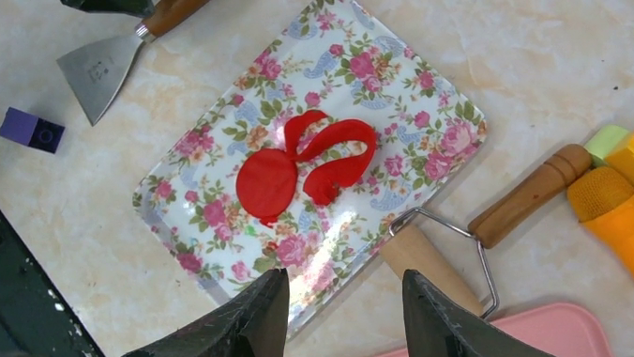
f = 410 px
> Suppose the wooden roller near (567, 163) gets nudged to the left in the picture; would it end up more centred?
Yes.
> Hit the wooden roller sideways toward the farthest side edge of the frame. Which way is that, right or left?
Left.
